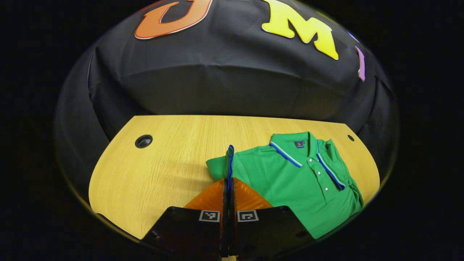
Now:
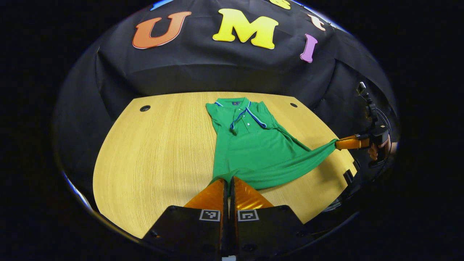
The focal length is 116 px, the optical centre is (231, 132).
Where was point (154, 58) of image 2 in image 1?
[163, 53]
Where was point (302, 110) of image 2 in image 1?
[358, 145]
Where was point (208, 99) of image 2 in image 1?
[253, 131]
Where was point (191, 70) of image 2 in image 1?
[227, 76]
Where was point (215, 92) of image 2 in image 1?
[261, 118]
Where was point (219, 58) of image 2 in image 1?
[274, 62]
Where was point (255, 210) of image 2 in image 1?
on the gripper
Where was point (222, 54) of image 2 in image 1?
[279, 56]
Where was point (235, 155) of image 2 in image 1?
out of view
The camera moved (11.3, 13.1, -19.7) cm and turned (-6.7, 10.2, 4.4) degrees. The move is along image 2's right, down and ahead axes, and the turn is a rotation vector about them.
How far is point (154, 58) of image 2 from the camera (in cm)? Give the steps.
Match in image 1: (163, 53)
Lens distortion: too large to triangulate
Estimated depth ≈ 34.0 cm
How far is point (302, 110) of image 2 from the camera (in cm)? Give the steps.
Match in image 1: (358, 145)
Lens distortion: too large to triangulate
Estimated depth ≈ 56.7 cm
